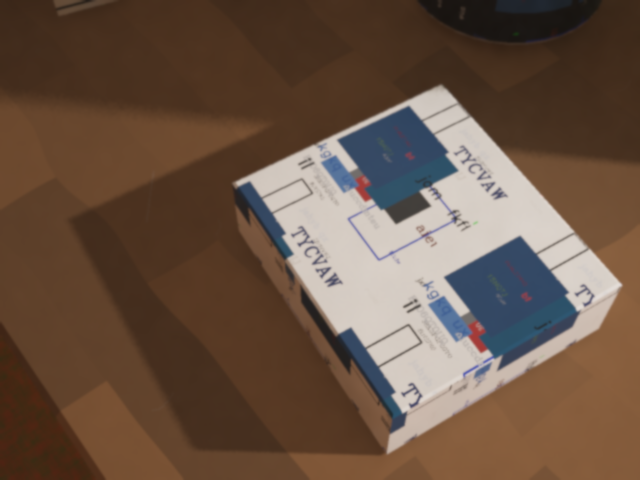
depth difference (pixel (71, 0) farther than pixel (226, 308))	62 mm
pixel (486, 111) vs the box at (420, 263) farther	Pixel (486, 111)
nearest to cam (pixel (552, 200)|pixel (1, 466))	Pixel (552, 200)
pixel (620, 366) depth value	260 mm
